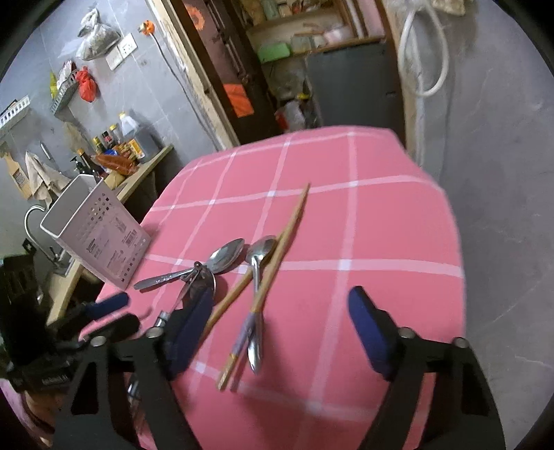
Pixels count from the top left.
Seen from the camera, the point at 127,118 lies at a depth of 596 millimetres.
A string stretched from the point at 127,118 to the point at 318,320 would measure 935 millimetres.
Measured from the camera, the point at 294,294 is 162 millimetres away.
In camera coordinates, the point at 377,138 has a depth of 258 millimetres.
Looking through the camera, the point at 135,258 is about 280 millimetres away.
By my estimate, the point at 308,319 is 143 millimetres from the camera.
The point at 318,320 lies at roughly 139 millimetres from the camera.
From the point at 135,258 to the point at 294,294 it is 266 millimetres.
